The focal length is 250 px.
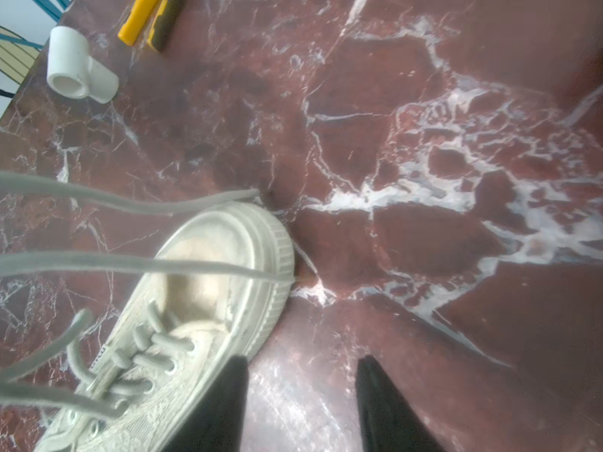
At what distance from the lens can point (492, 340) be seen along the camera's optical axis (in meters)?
0.15

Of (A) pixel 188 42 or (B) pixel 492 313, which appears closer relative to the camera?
(B) pixel 492 313

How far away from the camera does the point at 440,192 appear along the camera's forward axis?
6.72 inches

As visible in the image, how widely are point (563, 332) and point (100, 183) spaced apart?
409mm

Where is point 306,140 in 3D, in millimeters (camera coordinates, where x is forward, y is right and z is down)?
(210, 4, -66)

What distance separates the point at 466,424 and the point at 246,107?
10.61 inches

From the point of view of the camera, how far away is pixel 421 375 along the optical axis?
155mm

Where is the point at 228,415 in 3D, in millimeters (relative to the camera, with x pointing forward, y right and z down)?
(74, -21, 51)

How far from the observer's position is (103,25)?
0.35 meters

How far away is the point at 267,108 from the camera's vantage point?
0.753ft

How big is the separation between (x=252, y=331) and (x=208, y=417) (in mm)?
98

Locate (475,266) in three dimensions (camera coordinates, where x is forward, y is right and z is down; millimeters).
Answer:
(157, 106, 23)

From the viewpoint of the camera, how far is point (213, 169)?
0.777 ft

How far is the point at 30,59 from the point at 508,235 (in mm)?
712

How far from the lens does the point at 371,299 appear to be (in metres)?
0.17

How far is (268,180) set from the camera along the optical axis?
0.706 feet

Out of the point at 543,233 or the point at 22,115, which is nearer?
the point at 543,233

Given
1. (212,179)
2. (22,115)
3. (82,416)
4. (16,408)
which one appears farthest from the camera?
(22,115)

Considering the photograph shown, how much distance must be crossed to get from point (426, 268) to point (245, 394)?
127 mm

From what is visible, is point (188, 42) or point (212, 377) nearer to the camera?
point (212, 377)

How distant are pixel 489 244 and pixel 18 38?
0.70 m

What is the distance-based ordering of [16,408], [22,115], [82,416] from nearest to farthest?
[82,416], [16,408], [22,115]

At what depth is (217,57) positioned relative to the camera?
0.26 meters
